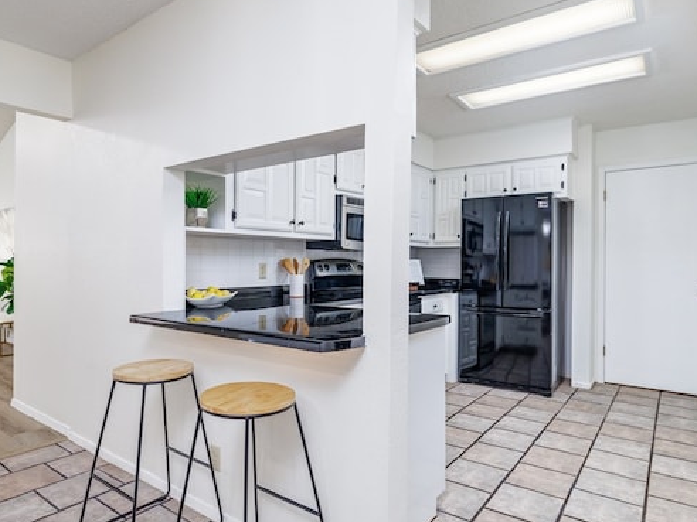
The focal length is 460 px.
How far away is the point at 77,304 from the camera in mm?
2846

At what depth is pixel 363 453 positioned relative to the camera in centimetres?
160

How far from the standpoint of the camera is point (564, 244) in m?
4.72

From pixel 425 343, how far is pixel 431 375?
17cm

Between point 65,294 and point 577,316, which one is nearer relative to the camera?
point 65,294

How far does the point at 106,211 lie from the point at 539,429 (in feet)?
10.3

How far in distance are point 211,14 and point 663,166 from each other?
4.12m

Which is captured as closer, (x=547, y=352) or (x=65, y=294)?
(x=65, y=294)

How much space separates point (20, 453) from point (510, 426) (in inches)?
125

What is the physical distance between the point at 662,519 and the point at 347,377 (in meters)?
1.70

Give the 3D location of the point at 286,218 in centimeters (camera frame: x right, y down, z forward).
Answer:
(-44, -30, 324)

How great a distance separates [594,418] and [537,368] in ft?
2.14

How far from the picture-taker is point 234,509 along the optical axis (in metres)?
2.01

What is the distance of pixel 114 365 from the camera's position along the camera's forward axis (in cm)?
259

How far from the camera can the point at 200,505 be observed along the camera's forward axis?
2138mm

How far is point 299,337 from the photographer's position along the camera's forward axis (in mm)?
1507

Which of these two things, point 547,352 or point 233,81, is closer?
point 233,81

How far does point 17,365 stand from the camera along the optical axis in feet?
11.4

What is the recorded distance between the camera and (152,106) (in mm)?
2428

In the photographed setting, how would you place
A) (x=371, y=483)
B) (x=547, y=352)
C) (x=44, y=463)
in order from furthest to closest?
(x=547, y=352)
(x=44, y=463)
(x=371, y=483)

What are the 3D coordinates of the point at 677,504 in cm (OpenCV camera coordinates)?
(159, 118, 229)

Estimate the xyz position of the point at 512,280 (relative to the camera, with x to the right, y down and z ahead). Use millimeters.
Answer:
(1466, 181, 4225)

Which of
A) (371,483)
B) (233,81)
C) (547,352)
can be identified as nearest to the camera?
(371,483)
